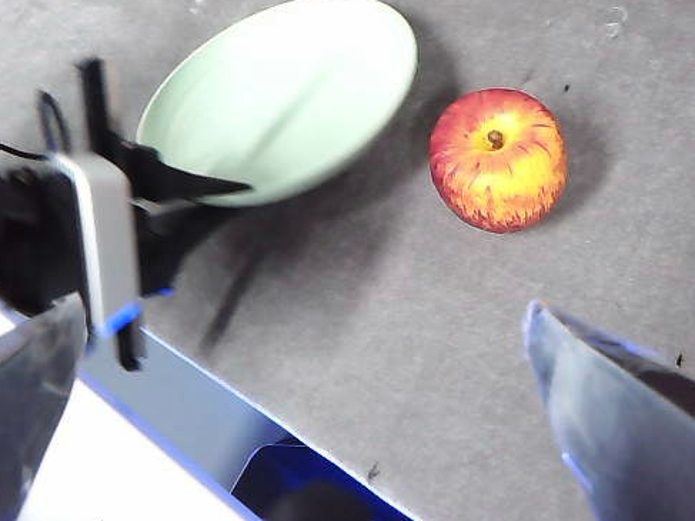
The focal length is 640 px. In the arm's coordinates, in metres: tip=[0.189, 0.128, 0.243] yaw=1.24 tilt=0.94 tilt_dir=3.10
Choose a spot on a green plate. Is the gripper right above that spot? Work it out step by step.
Green plate: at (286, 97)
Going straight down, the gripper lands at: (474, 464)
Offset right in the picture ≈ -0.099 m
Offset up in the picture ≈ 0.238 m
Picture right, in the arm's axes = (cos(yaw), sin(yaw)) = (cos(1.24), sin(1.24)) = (0.325, 0.946)
Picture up, in the arm's axes = (-sin(yaw), cos(yaw)) = (-0.946, 0.325)
Move = offset right * picture right + offset up * picture up = -0.099 * (0.325, 0.946) + 0.238 * (-0.946, 0.325) = (-0.257, -0.016) m
Target = tip + move = (0.189, 0.128) + (-0.257, -0.016) = (-0.068, 0.112) m
Length of the move = sqrt((-0.257)^2 + (-0.016)^2) = 0.257 m
Lined up (within 0.02 m)? 0.257 >= 0.02, so no
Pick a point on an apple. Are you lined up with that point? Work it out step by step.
Apple: at (498, 157)
Going straight down, the gripper lands at: (474, 464)
Offset right in the picture ≈ 0.037 m
Offset up in the picture ≈ 0.131 m
Picture right, in the arm's axes = (cos(yaw), sin(yaw)) = (cos(1.24), sin(1.24)) = (0.325, 0.946)
Picture up, in the arm's axes = (-sin(yaw), cos(yaw)) = (-0.946, 0.325)
Move = offset right * picture right + offset up * picture up = 0.037 * (0.325, 0.946) + 0.131 * (-0.946, 0.325) = (-0.112, 0.078) m
Target = tip + move = (0.189, 0.128) + (-0.112, 0.078) = (0.077, 0.206) m
Length of the move = sqrt((-0.112)^2 + 0.078^2) = 0.136 m
Lined up (within 0.02 m)? 0.136 >= 0.02, so no
